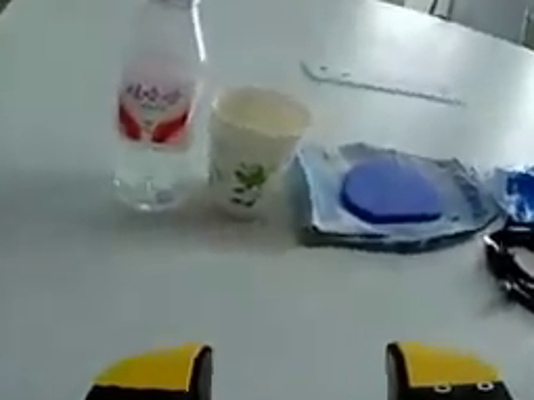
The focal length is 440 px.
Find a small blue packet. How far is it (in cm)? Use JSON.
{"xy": [530, 195], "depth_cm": 48.3}
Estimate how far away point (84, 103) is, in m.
0.39
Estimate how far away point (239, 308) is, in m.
0.26
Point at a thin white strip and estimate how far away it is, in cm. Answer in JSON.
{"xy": [384, 80], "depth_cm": 67.0}
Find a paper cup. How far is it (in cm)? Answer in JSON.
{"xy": [254, 149], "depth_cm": 29.1}
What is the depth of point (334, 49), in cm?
72.4
